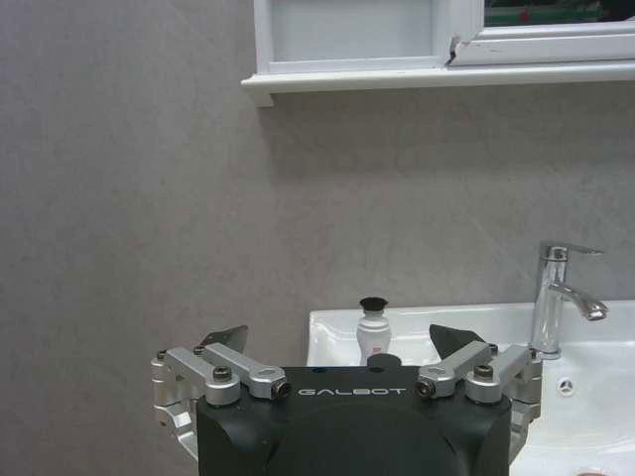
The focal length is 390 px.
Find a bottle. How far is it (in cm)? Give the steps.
Pixel: (374, 332)
Endpoints: (357, 330), (390, 330)
Apparent span = 390 − 357 = 33 px
Real span ≈ 4.0 cm
Distance = focal length × real span / apparent span = 390 × 4.0 / 33 = 47.3 cm
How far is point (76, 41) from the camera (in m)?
0.65
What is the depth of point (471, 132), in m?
0.66
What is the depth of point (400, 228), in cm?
68.8
